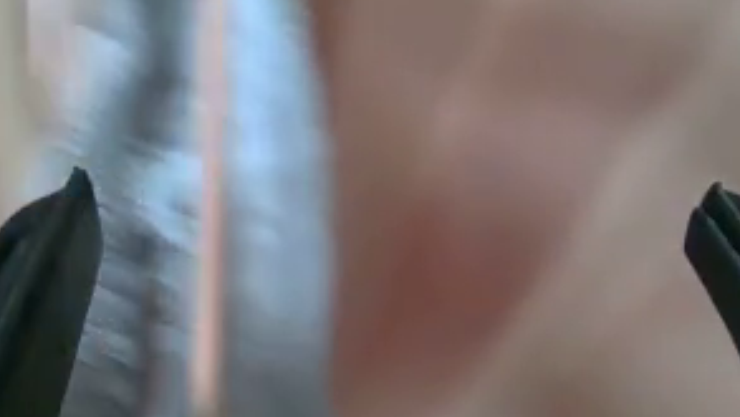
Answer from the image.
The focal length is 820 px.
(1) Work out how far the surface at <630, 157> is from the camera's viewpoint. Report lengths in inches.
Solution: About 19.4 inches
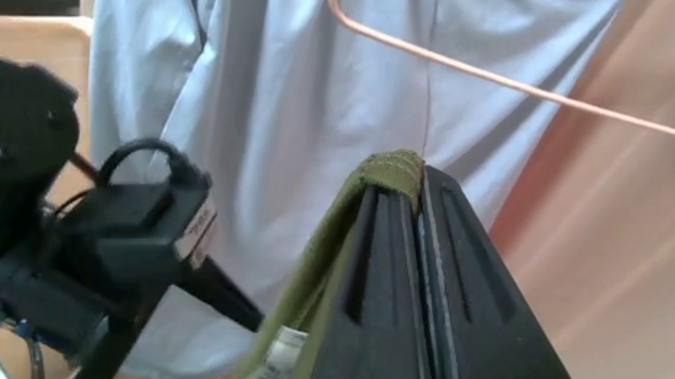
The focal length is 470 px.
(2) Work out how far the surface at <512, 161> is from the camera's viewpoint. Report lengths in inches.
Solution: About 22.0 inches
